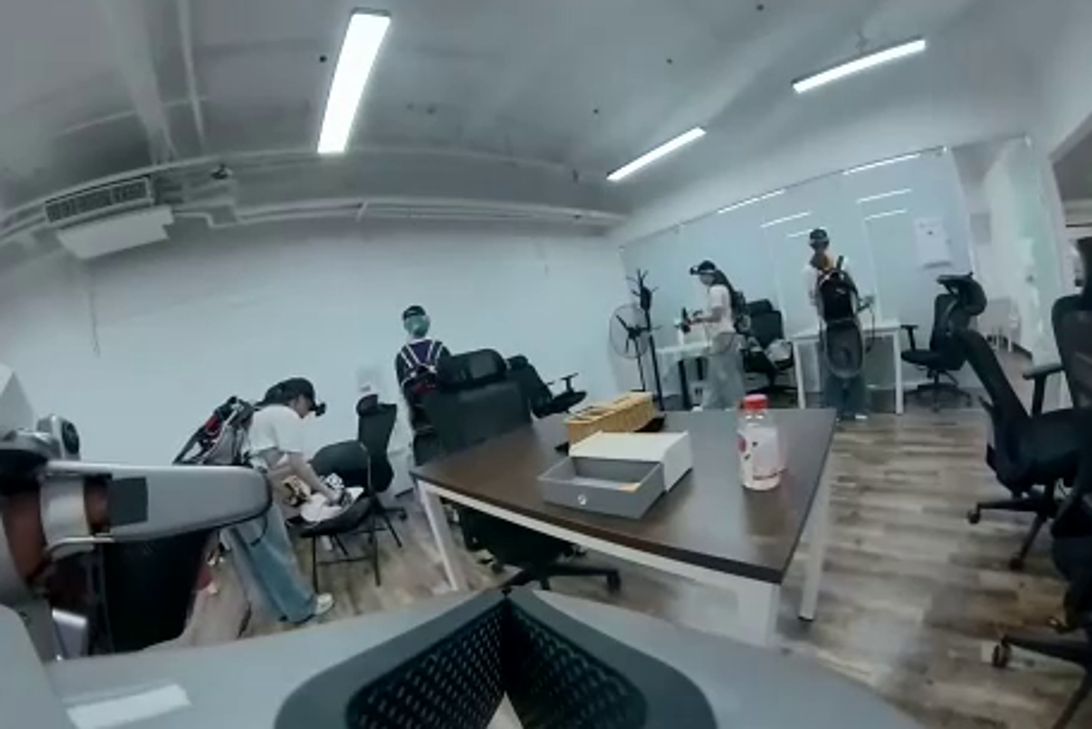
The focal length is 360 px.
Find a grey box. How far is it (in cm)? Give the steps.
Location: (577, 488)
Opposite edges: (538, 481), (662, 491)
Span in the image = sqrt((662 - 538)^2 + (491 - 481)^2) = 124 px
True span: about 25.4 cm
Depth = focal length * true span / span in the image = 360 * 25.4 / 124 = 73.7 cm
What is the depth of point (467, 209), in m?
3.576
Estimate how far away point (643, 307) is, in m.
4.026
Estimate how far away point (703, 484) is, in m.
0.675
